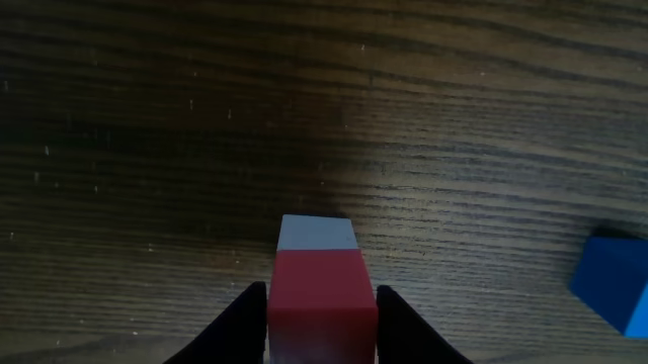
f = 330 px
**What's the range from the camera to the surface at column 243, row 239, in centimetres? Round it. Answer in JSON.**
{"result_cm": 13}

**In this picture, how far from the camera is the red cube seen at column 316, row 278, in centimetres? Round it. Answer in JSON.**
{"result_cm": 9}

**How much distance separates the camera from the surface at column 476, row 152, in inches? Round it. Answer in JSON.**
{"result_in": 5}

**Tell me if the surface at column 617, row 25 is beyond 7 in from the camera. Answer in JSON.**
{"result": false}

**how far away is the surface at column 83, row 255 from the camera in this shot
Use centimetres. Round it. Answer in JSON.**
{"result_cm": 13}

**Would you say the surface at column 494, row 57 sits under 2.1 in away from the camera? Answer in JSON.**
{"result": false}

